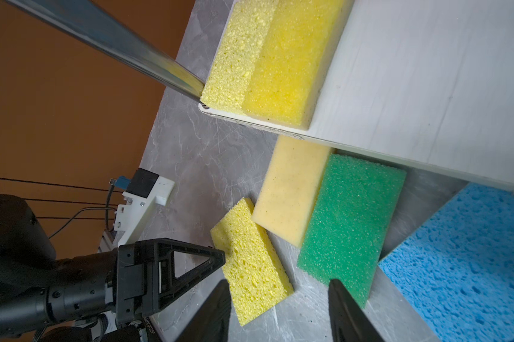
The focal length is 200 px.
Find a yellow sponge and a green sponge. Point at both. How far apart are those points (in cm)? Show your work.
Yellow sponge: at (254, 272), depth ≈ 23.9 cm
Green sponge: at (360, 189), depth ≈ 18.7 cm
Difference in the image plane ≈ 14.2 cm
Depth difference = 23.9 - 18.7 = 5.2 cm
Distance = sqrt(difference in the image plane^2 + depth difference^2) = sqrt(14.2^2 + 5.2^2) = 15.1 cm
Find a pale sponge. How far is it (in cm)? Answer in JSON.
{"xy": [286, 201], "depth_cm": 22.8}
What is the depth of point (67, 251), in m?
0.494
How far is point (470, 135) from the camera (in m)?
0.114
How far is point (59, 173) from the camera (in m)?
0.443
